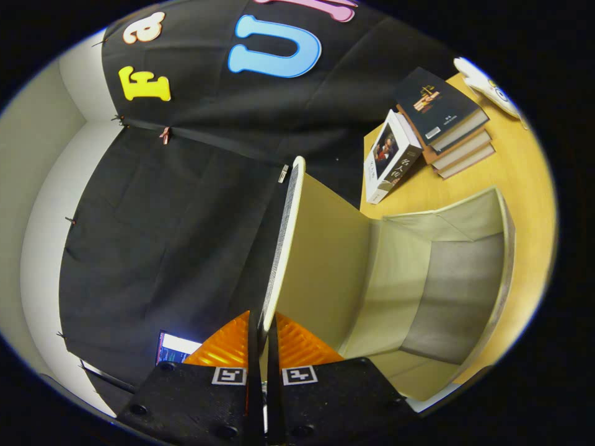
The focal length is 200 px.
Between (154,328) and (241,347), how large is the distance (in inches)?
43.11

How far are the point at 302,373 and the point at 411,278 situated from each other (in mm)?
343

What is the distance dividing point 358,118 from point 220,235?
2.905ft

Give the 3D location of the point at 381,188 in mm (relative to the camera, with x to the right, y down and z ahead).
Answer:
(244, -115, 545)

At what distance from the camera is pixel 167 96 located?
685 millimetres

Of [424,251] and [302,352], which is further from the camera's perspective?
[424,251]

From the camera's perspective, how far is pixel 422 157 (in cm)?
45.2

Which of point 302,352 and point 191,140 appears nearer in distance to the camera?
point 302,352

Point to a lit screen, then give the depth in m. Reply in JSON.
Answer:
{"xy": [176, 348], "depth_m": 0.595}

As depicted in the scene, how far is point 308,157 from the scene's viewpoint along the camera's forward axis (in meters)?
1.05

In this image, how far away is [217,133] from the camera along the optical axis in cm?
96.1

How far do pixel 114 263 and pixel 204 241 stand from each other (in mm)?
537

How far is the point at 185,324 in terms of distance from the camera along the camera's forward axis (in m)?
0.78

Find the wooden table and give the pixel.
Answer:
[531,173]

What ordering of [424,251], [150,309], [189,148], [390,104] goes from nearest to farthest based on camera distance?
[424,251] → [390,104] → [150,309] → [189,148]

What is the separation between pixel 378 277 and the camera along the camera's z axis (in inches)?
11.68

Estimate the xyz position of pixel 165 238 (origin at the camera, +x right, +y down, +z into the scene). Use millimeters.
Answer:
(-645, 85, 846)

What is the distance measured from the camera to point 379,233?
1.010 feet

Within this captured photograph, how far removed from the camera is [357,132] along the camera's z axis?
0.81 metres

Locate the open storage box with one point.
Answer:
(481, 210)
